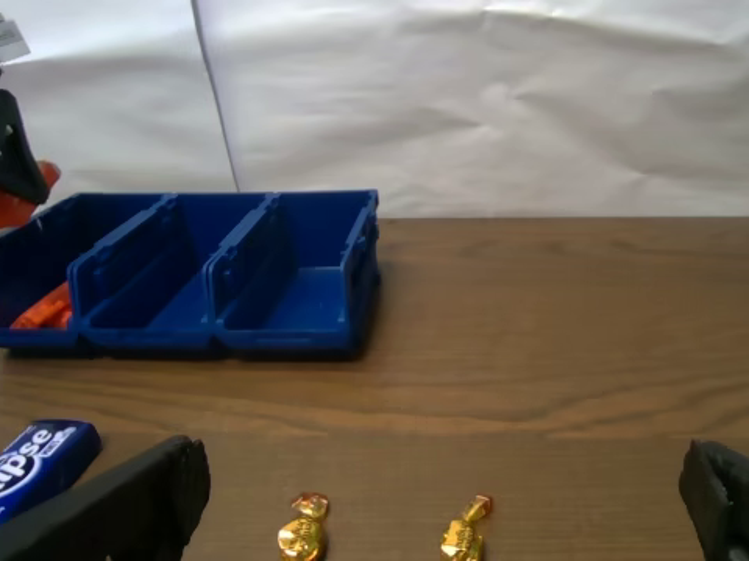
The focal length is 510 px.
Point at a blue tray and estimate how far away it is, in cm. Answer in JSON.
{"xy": [236, 270], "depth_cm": 37.2}
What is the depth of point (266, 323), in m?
0.419
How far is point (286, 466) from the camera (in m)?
0.304
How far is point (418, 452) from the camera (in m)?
0.311
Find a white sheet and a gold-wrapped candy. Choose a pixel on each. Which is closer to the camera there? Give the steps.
White sheet: pixel (500, 108), depth: about 52.2 cm
Gold-wrapped candy: pixel (301, 535), depth: about 26.0 cm
Compare the depths: 26.0 < 52.2
Answer: gold-wrapped candy
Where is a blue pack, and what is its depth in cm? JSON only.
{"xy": [38, 468], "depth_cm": 26.8}
